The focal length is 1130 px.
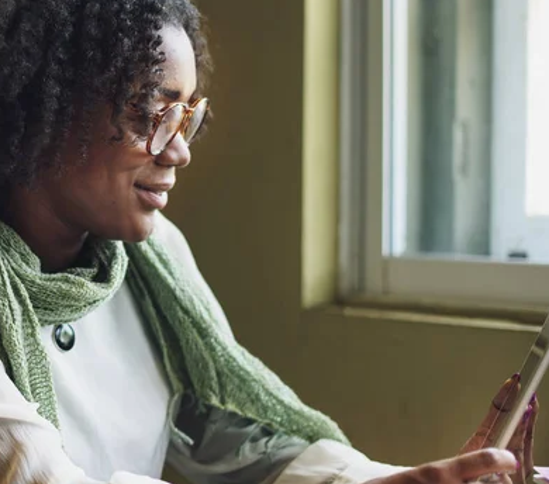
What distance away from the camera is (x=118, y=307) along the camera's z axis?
158 centimetres

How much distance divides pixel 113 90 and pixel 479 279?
0.72m

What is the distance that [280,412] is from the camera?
1.51m

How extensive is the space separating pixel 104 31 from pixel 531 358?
0.62m

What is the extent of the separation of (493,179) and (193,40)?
58 cm

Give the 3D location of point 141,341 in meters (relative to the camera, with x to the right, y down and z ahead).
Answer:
(-0.19, 0.14, 1.58)

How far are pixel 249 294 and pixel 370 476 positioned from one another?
71cm

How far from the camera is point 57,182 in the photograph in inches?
54.8

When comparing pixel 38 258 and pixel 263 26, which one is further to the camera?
pixel 263 26

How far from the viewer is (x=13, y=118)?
1339 millimetres

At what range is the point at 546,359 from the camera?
113 cm

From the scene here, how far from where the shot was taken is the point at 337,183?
6.46ft

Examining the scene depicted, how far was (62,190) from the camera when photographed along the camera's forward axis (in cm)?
139

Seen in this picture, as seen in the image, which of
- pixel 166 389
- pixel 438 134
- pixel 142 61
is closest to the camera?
pixel 142 61

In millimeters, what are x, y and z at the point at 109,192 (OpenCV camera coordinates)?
(-202, -61, 1371)

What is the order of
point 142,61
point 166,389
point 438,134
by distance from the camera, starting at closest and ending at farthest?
1. point 142,61
2. point 166,389
3. point 438,134

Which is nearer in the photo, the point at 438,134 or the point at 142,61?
the point at 142,61

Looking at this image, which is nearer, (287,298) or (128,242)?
(128,242)

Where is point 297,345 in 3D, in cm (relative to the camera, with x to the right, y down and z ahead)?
(4, 18, 194)

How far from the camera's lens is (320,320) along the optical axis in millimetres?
1900

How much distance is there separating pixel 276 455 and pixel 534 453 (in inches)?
14.7

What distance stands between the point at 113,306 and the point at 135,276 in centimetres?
5

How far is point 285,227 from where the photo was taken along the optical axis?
196 centimetres
